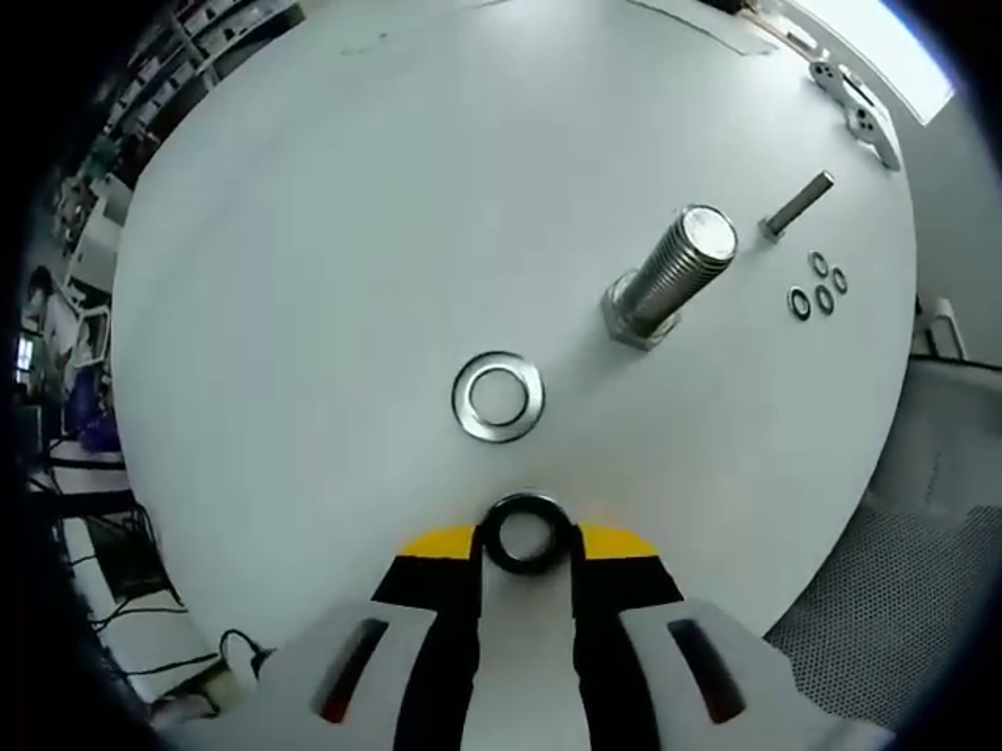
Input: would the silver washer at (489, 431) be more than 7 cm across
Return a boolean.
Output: False
